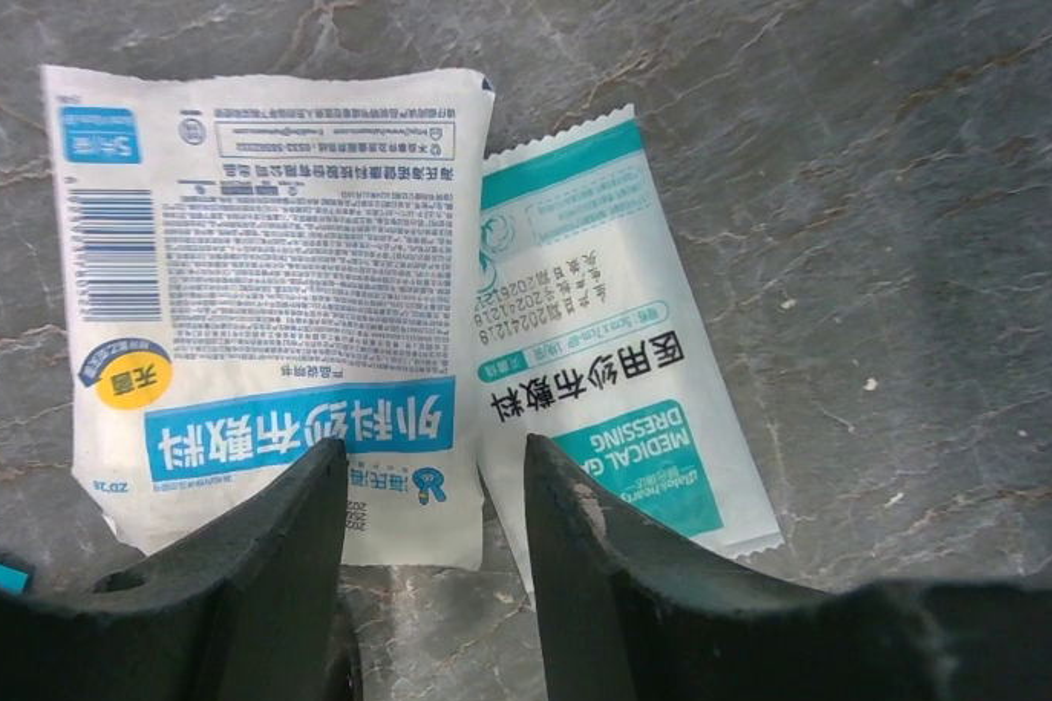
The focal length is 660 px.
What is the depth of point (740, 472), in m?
0.148
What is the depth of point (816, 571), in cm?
15.2
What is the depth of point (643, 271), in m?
0.145
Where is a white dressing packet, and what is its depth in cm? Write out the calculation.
Pixel: (271, 195)
Endpoints: (67, 316), (470, 319)
Apparent size = sqrt((470 - 67)**2 + (319 - 316)**2) = 403 px
True size ~ 9.0 cm
Depth = focal length * true size / apparent size = 660 * 9.0 / 403 = 14.7 cm
